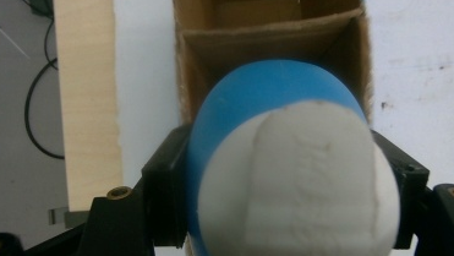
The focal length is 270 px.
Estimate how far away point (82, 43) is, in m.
0.33
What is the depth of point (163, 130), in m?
0.31
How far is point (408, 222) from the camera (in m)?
0.08
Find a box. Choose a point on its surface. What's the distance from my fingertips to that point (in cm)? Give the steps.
Where the fingertips would meet: at (268, 151), depth ≈ 11.4 cm
Box: at (246, 38), depth ≈ 14.7 cm
Forward = object depth - fingertip depth = 14.7 - 11.4 = 3.3 cm
Right of the fingertips ≈ -0.9 cm
Down from the fingertips ≈ -6.0 cm
Distance = √(forward² + right² + down²) = √(3.3² + (-0.9)² + (-6.0)²) = 6.9 cm
